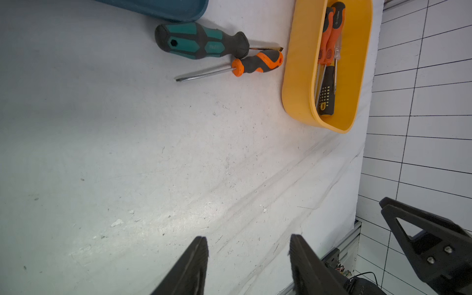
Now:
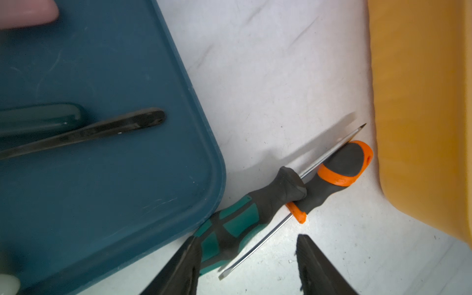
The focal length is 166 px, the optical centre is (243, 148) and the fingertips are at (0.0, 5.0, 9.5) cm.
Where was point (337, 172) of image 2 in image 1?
[266, 55]
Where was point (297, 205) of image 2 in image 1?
[241, 61]
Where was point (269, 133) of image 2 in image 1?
[234, 15]
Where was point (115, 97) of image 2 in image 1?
out of view
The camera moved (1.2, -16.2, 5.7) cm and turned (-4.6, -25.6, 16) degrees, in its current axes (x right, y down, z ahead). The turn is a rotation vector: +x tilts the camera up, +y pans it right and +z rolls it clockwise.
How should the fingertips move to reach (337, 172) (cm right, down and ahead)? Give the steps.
In image 1: (266, 55)
Lens distortion: small
Without the rotation = (266, 55) rotated by (4.6, 25.6, -16) degrees = (318, 6)
Disparity in y = 6 - 172 = -166 px
Pixels from centre = 6 - 148 = -142 px
Depth = (focal length * move down - pixels from centre * move ahead) / disparity = (166 * (-16.2) - (-142) * 5.7) / (-166) = (-2689.2 - (-809.4)) / (-166) = -1879.8 / (-166) = 11.3 cm
Right of the camera = (x - centre x) * depth / focal length = (337 - 243) * 11.3 / 166 = 6.4 cm
Down from the camera = (y - centre y) * depth / focal length = (172 - 148) * 11.3 / 166 = 1.6 cm
From the fingertips = (right, down, depth) - fingertips = (6.4, 1.6, 11.3) - (0.0, 5.0, 9.5) = (6.4, -3.4, 1.8) cm
If I closed now, would that point be between the fingertips? no
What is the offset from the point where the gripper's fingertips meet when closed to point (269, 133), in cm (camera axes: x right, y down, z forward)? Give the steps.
In image 1: (234, 15)
Lens distortion: small, but non-square pixels can throw off triangulation
Estimated depth: about 13.0 cm
Right of the camera = (x - centre x) * depth / focal length = (269 - 243) * 13.0 / 166 = 2.0 cm
Down from the camera = (y - centre y) * depth / focal length = (133 - 148) * 13.0 / 166 = -1.2 cm
From the fingertips = (right, down, depth) - fingertips = (2.0, -1.2, 13.0) - (0.0, 5.0, 9.5) = (2.0, -6.2, 3.5) cm
If I closed now, would that point be between the fingertips? no
